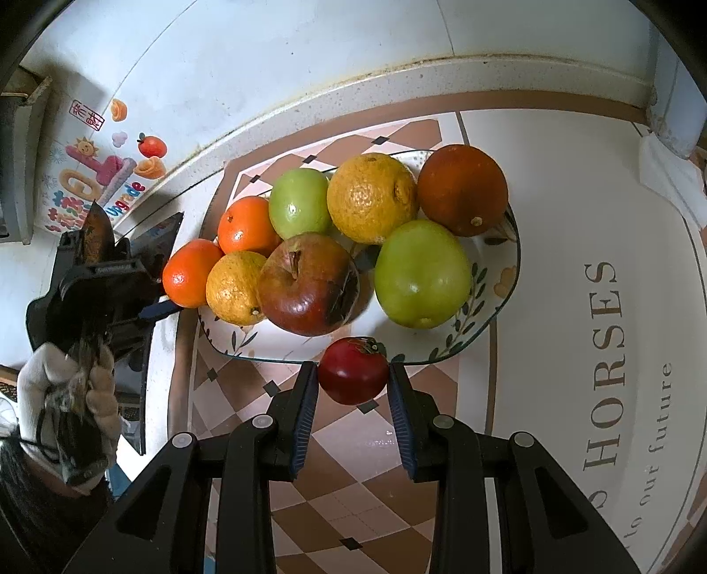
(1) how far between the green fruit near (423, 272) and the yellow fruit near (371, 196)
Measure in cm. Answer in a sentence.
Solution: The straight-line distance between the green fruit near (423, 272) and the yellow fruit near (371, 196) is 5.4 centimeters.
(2) how far between the small red tomato near (352, 369) and the bruised red apple near (308, 284)
Measure in cm. Answer in a sentence.
Solution: The straight-line distance between the small red tomato near (352, 369) and the bruised red apple near (308, 284) is 5.9 centimeters.
(3) How broad is the bruised red apple near (308, 284), in cm? Answer in a sentence.
Solution: The estimated width of the bruised red apple near (308, 284) is 6.0 centimeters.
(4) How wide does the green fruit near (423, 272) measure, in cm? Answer in a sentence.
Solution: A gripper closing on the green fruit near (423, 272) needs an opening of about 5.2 centimeters.
